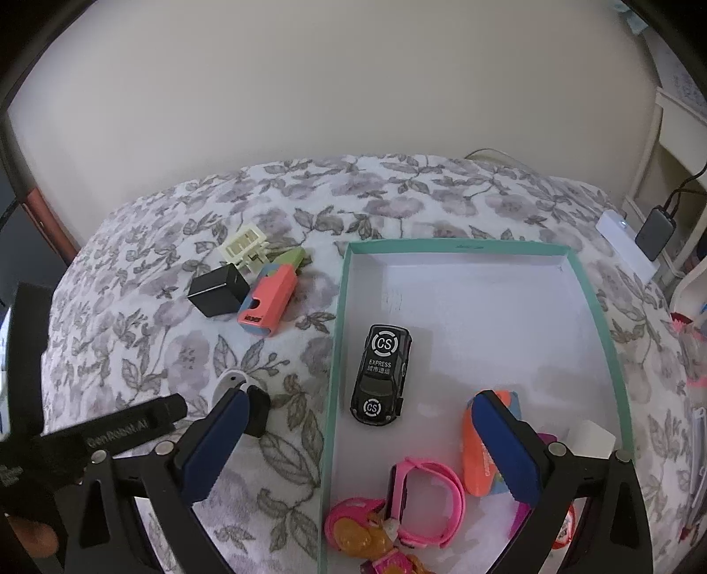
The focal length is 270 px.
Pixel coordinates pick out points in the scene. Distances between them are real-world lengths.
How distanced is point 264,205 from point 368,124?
0.739 ft

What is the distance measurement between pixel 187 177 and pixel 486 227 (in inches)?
25.12

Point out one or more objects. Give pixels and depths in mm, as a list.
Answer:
- green-edged box (336, 353): 186 mm

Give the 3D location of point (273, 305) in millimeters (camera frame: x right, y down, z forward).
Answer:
(-74, -5, 229)

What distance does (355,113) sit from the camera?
0.364 m

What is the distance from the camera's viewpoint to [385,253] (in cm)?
24.8

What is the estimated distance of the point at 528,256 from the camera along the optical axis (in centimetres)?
23.2

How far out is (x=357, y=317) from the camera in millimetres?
229

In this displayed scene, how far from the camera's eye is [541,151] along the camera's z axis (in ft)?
1.101

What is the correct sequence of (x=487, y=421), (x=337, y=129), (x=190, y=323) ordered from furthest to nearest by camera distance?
(x=337, y=129), (x=190, y=323), (x=487, y=421)

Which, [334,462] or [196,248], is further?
[196,248]

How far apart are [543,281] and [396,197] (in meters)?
0.202

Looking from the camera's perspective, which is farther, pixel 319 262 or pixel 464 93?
pixel 464 93

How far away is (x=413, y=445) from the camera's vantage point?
0.168 m

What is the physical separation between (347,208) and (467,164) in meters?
0.217

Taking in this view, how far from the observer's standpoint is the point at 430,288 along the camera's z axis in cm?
23.6

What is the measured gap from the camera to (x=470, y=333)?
208mm

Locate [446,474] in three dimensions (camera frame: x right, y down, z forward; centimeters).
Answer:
(5.5, 10.4, 14.3)
